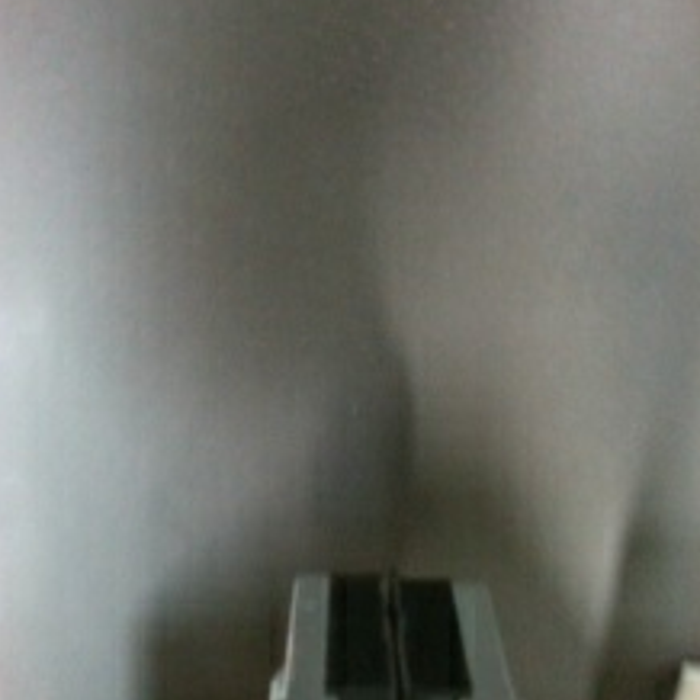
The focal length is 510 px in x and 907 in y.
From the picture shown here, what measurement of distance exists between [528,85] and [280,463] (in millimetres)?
54

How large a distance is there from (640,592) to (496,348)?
0.143ft

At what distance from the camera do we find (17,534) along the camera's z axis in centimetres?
9.3

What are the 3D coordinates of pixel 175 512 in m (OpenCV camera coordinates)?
(-0.032, 0.017, 0.093)

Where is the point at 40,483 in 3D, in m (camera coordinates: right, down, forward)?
(-0.055, 0.013, 0.091)

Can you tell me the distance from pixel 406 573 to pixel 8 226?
0.075 meters

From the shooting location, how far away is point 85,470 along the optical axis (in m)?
0.091

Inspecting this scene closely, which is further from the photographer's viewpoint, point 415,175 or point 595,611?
point 595,611

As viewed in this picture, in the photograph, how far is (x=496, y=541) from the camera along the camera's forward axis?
96 millimetres

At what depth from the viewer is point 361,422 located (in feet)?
0.294

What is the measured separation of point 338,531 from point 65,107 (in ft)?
0.195

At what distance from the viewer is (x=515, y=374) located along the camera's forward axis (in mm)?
88

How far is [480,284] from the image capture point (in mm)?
84

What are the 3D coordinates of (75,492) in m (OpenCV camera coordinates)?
(-0.049, 0.014, 0.092)

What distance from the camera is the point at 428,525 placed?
0.095m

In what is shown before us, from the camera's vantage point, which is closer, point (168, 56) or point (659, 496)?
point (168, 56)

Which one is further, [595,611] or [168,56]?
[595,611]

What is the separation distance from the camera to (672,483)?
0.094m

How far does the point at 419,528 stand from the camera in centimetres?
9.5

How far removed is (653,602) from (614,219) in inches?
1.85

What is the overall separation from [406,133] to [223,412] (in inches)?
1.61
